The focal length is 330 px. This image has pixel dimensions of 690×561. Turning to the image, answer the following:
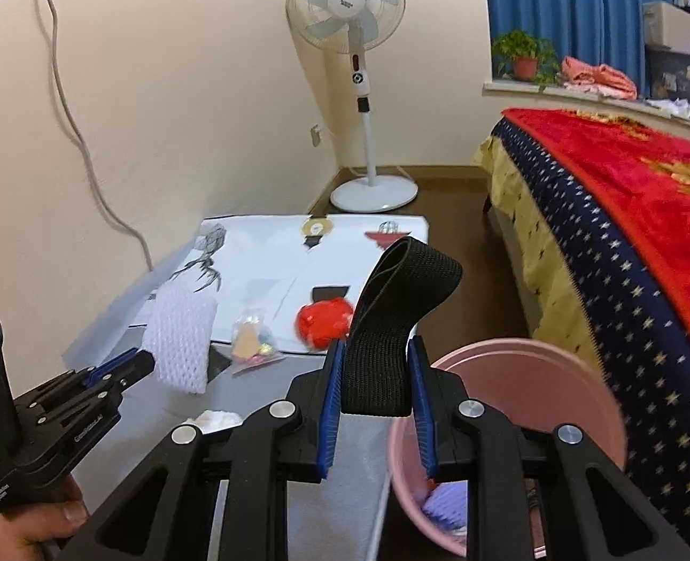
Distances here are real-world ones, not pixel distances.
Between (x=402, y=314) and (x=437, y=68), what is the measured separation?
1508mm

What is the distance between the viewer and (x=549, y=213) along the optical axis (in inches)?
18.06

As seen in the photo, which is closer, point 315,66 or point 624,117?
point 624,117

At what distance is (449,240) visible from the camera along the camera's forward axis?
3.803 feet

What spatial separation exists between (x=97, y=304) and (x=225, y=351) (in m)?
0.257

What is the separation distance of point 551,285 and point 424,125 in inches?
47.64

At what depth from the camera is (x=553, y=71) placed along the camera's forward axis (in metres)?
1.269

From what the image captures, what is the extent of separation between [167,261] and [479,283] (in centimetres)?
86.2

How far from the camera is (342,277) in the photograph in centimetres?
49.2

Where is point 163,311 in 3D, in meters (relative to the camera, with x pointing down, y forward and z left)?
(0.028, 0.255, 0.159)

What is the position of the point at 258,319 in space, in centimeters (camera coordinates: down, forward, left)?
(5.5, 44.7, 12.1)

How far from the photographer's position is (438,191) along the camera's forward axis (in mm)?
1463

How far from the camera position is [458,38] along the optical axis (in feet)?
3.588

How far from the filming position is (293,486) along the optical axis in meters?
0.256

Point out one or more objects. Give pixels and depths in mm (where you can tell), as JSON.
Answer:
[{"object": "cable", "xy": [71, 121]}, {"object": "black elastic strap", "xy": [391, 323], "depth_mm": 112}, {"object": "standing fan", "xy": [359, 77], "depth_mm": 1139}, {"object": "pink bin", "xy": [514, 377], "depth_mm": 353}, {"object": "white sheet", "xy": [180, 342], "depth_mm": 245}, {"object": "bed", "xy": [669, 266]}]

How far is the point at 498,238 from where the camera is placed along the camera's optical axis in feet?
3.700

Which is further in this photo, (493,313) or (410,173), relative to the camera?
(410,173)

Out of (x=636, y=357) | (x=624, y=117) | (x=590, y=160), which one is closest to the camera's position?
(x=636, y=357)
